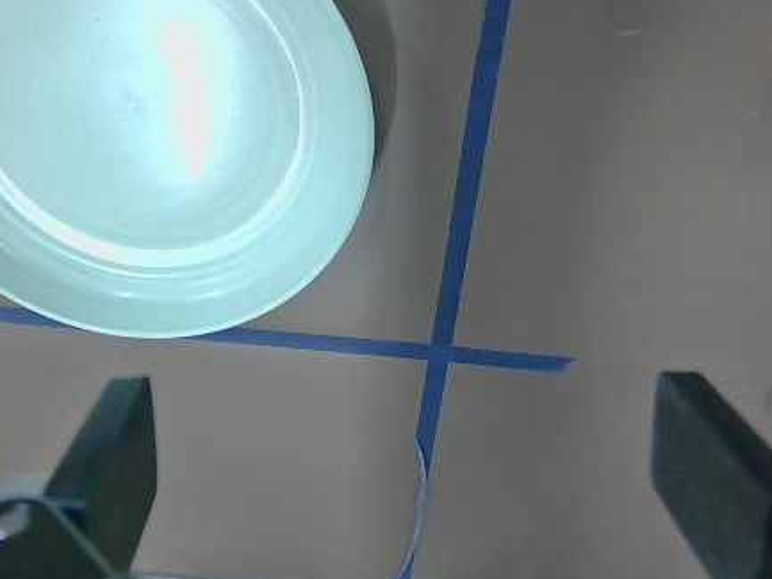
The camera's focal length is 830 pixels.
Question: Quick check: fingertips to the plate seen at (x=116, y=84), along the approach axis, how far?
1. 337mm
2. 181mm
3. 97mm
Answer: 2

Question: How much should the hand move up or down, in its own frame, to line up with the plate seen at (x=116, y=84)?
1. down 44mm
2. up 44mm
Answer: 2

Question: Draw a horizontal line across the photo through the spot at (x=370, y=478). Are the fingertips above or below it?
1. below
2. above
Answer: 2

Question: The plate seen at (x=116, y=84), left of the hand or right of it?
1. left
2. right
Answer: 1

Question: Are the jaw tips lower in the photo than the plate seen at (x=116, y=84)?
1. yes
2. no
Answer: 1

